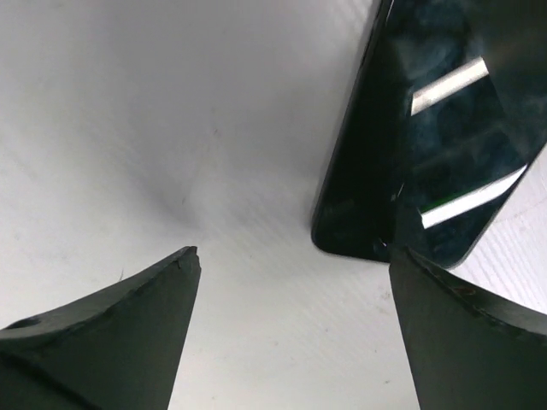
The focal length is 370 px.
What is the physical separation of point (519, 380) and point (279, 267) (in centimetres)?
12.4

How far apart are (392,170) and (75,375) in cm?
11.4

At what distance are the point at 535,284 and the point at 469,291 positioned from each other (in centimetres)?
12.3

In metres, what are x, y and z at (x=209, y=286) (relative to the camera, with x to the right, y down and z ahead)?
(-0.031, 0.041, 0.186)

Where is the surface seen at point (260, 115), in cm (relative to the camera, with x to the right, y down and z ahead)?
(-0.5, -3.2, 13.4)

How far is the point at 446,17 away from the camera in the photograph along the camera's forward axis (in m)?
0.10

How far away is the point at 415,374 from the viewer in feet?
0.37

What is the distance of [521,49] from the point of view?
0.357 ft

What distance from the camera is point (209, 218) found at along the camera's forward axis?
162mm

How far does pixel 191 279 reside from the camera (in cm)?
13.8

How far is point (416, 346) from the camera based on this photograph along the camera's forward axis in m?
0.11

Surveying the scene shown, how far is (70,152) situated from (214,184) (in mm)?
55

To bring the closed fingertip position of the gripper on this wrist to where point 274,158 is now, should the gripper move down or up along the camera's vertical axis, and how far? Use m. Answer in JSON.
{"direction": "up", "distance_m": 0.037}

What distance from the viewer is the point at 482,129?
12.5 cm

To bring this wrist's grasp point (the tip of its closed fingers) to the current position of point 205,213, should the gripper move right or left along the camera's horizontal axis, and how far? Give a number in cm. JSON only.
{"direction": "left", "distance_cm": 3.8}

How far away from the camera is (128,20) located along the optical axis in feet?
0.39

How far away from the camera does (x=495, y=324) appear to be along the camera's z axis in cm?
7.0

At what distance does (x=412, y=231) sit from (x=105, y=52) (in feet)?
0.43

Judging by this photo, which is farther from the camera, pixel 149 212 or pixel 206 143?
pixel 149 212

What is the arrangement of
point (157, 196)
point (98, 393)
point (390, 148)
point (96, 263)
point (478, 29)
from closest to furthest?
point (98, 393)
point (478, 29)
point (390, 148)
point (157, 196)
point (96, 263)

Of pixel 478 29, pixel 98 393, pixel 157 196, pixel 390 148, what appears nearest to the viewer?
pixel 98 393

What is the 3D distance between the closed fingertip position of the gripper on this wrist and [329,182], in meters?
0.03

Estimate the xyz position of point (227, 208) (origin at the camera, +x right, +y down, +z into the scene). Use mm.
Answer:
(-19, 2, 158)

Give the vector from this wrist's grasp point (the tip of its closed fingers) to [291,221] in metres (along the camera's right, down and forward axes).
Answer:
(-0.001, -0.012, 0.012)

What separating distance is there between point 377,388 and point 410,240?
0.14 metres

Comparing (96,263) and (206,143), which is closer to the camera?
(206,143)
